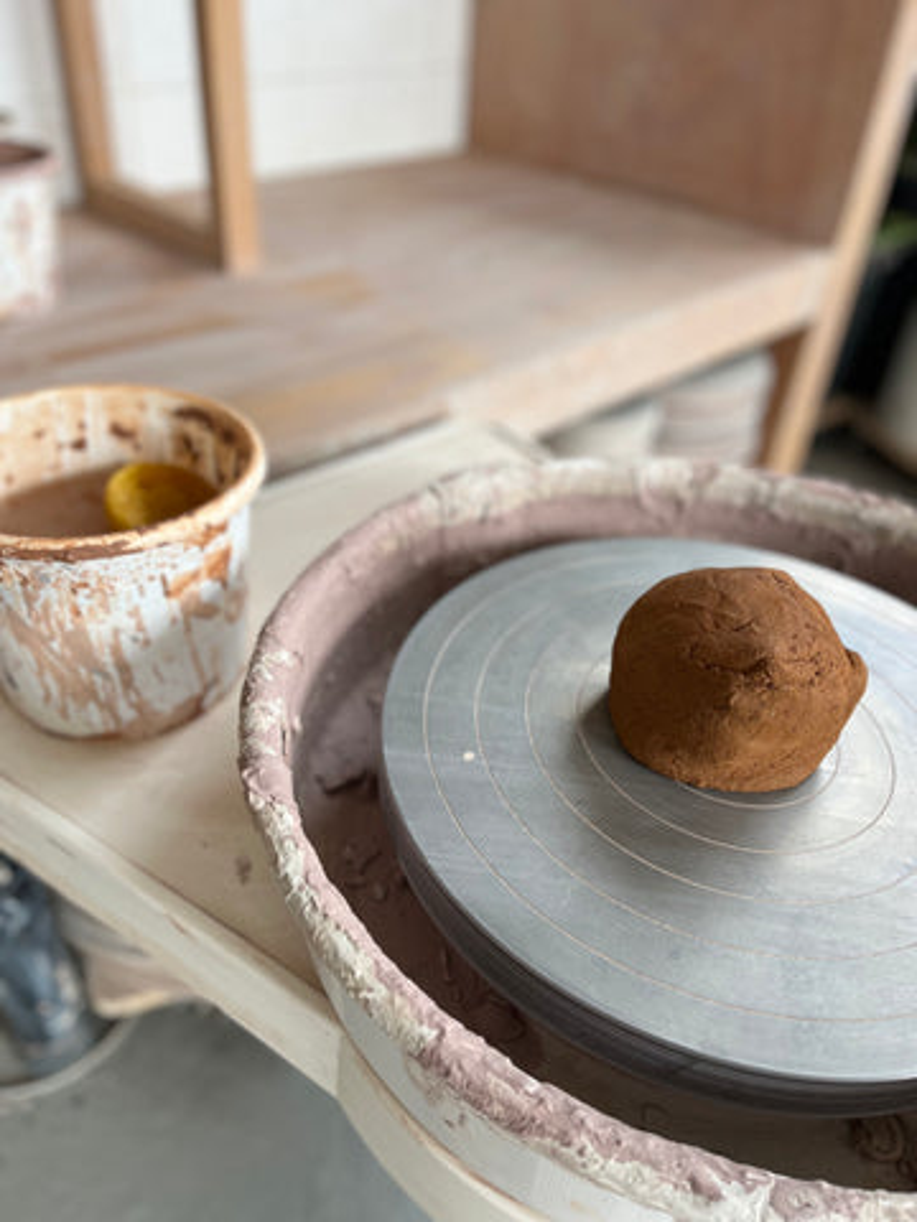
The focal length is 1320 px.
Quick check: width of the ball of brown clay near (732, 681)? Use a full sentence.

A gripper closing on the ball of brown clay near (732, 681) needs an opening of about 0.113 m.

